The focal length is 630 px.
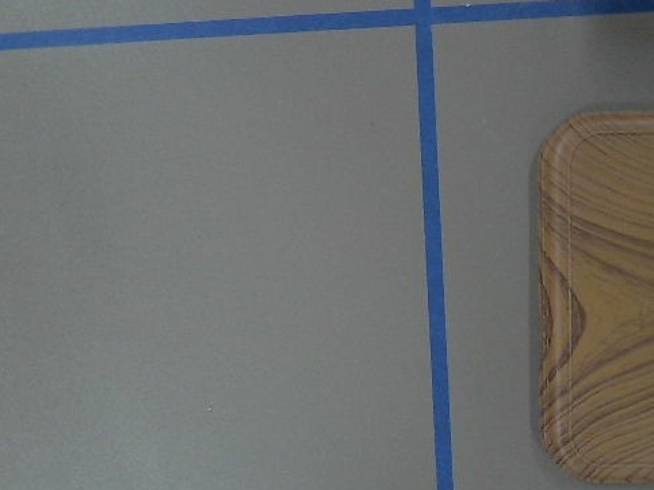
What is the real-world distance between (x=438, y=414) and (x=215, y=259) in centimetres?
16.6

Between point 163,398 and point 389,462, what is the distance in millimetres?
145

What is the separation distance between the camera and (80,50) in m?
0.391

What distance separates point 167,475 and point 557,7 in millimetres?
371

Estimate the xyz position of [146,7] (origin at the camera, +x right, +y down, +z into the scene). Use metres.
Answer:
(-0.108, -0.144, 0.386)

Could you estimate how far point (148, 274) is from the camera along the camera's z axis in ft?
1.294

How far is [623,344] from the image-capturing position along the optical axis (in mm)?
352

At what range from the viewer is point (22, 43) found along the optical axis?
0.394 meters

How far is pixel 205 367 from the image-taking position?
0.394 m

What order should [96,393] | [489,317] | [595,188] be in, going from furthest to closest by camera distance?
[96,393]
[489,317]
[595,188]

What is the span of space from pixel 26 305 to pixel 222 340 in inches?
4.91

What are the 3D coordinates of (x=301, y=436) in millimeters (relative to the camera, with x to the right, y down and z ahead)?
(-16, 118, 391)

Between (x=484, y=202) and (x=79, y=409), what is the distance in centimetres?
28.1

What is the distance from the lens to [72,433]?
40.4 centimetres

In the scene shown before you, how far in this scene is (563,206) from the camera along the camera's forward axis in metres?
0.353

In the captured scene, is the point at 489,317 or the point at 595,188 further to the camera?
the point at 489,317

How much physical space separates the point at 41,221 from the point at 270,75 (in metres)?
0.168

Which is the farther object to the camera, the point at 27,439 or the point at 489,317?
the point at 27,439

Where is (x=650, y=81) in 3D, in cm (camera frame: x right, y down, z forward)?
(19.1, -9.6, 35.9)

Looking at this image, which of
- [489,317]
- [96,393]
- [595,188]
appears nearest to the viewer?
[595,188]

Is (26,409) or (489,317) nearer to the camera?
(489,317)

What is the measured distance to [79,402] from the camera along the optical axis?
403mm

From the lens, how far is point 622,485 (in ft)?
1.223
